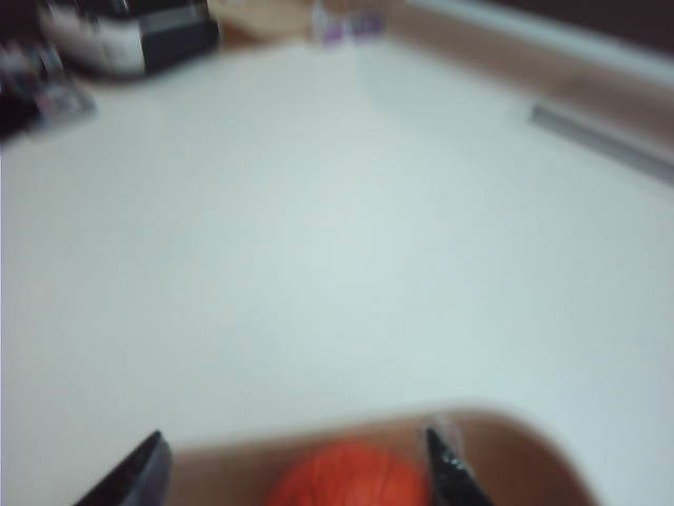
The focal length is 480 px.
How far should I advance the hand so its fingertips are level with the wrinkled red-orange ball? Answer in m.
0.03 m
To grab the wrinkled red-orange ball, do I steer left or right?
right
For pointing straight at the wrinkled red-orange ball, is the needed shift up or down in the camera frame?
down
